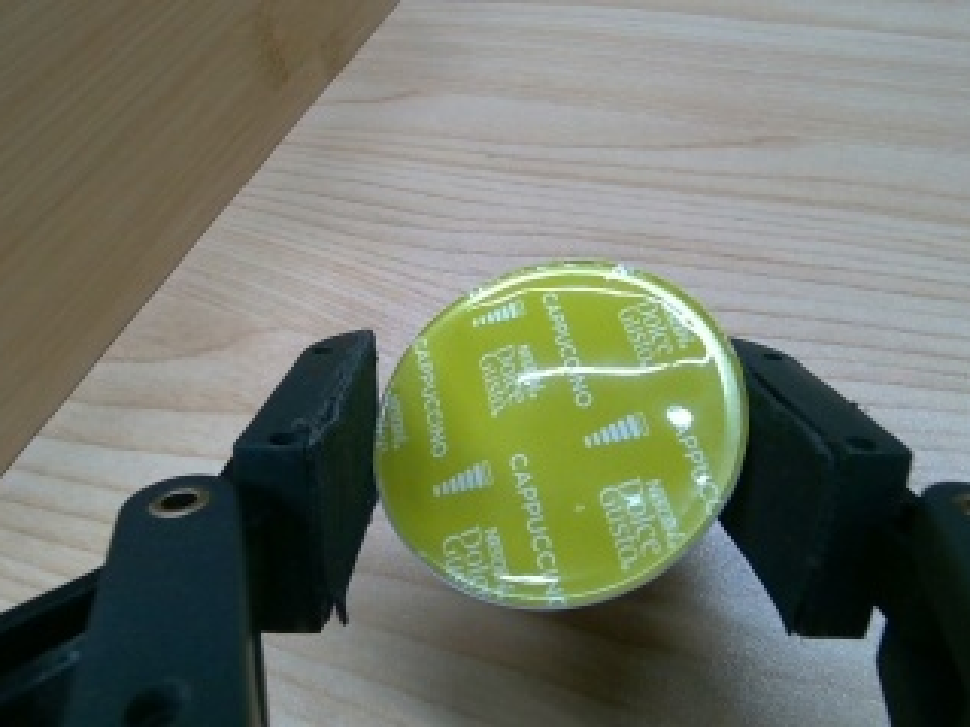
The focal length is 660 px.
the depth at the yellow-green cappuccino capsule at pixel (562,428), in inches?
approximately 3.1 inches
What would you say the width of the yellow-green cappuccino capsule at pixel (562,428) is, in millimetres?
approximately 45 millimetres
